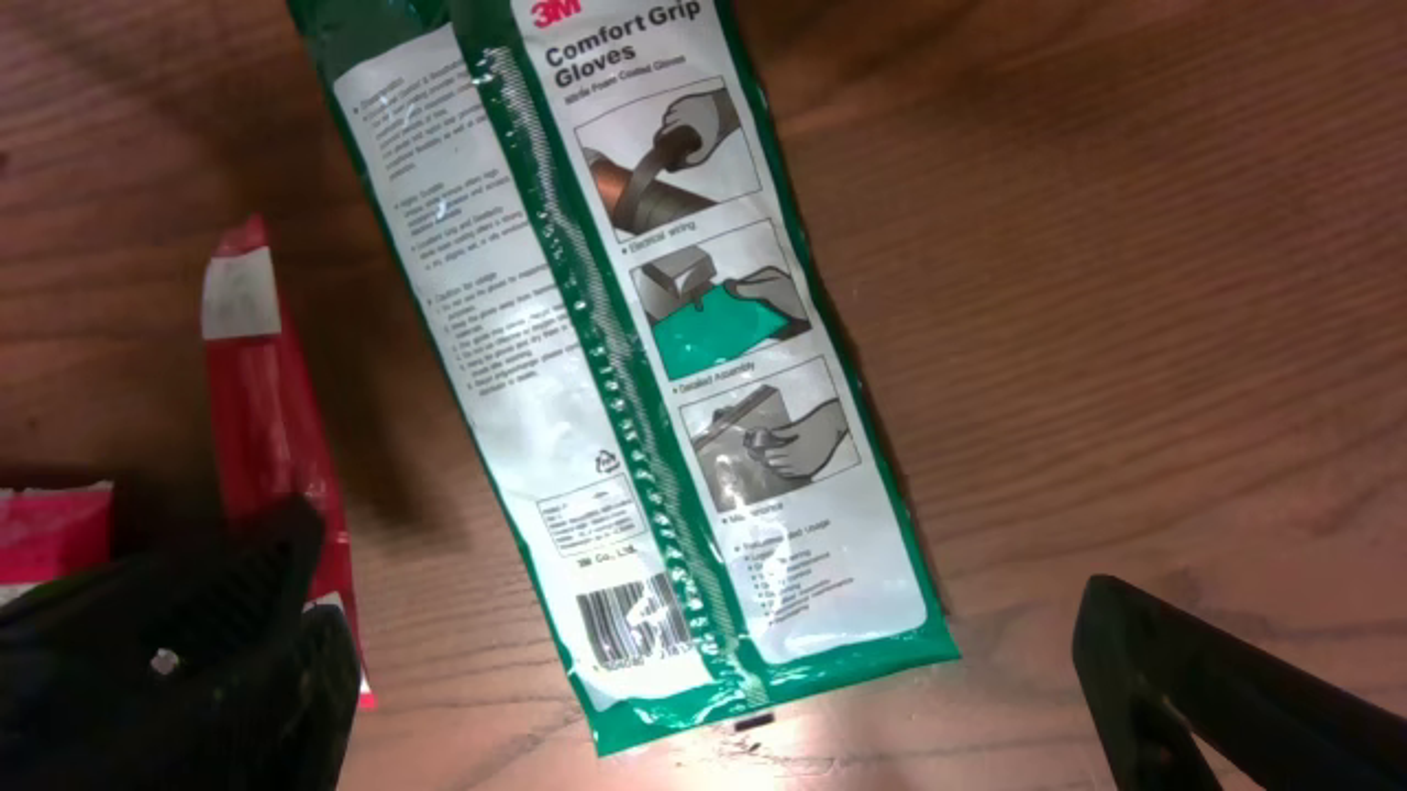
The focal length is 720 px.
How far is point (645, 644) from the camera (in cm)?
25.4
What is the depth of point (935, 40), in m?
0.23
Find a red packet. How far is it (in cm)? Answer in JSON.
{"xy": [271, 442], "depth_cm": 21.1}
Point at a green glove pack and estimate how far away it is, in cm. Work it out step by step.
Pixel: (568, 161)
Edges: (453, 390), (809, 262)
Apparent size = sqrt((809 - 453)**2 + (390 - 262)**2) = 378 px
Physical size ~ 12.9 cm
Distance from the camera = focal length * physical size / apparent size = 720 * 12.9 / 378 = 24.6 cm
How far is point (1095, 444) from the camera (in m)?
0.24
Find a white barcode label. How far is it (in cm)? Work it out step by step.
Pixel: (632, 616)
Edges: (589, 636), (680, 610)
Apparent size = sqrt((680 - 589)**2 + (636 - 610)**2) = 95 px
Physical size ~ 3.5 cm
Distance from the camera = focal length * physical size / apparent size = 720 * 3.5 / 95 = 26.5 cm
